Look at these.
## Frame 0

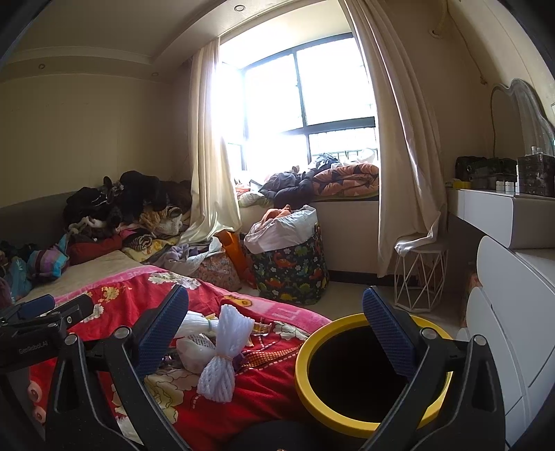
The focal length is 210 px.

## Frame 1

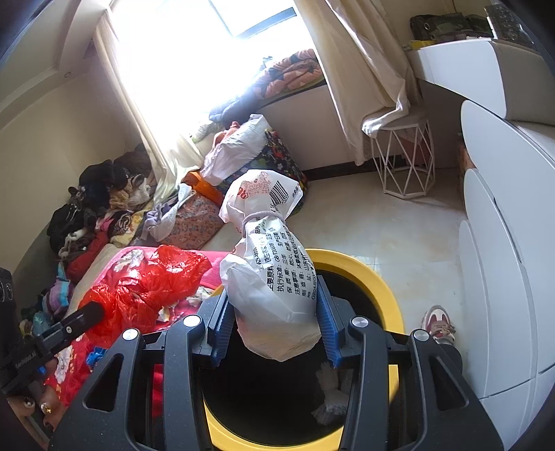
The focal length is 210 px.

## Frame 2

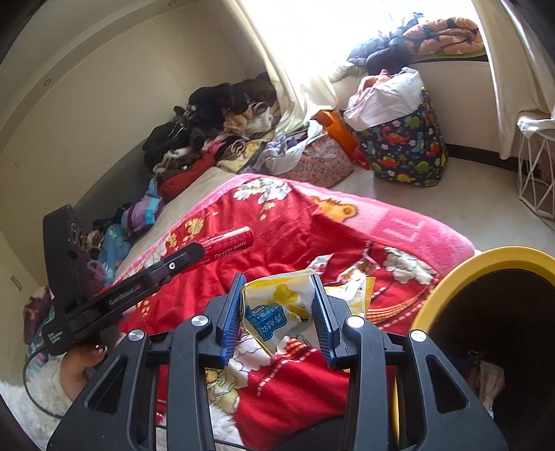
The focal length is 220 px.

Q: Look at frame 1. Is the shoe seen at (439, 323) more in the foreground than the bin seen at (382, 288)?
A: No
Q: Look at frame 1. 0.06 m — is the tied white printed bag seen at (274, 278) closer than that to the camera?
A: No
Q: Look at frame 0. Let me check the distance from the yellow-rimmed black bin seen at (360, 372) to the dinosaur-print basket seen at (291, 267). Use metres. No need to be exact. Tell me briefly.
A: Roughly 0.9 m in a straight line.
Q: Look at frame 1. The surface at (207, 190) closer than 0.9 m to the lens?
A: No
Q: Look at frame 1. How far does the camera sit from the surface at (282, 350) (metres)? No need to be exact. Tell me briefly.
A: Depth: 0.1 m.
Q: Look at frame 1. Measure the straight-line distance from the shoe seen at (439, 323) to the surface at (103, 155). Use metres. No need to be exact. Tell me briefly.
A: Approximately 3.2 m.
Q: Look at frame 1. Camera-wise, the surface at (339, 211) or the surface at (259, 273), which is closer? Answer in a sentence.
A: I'd say the surface at (259, 273).
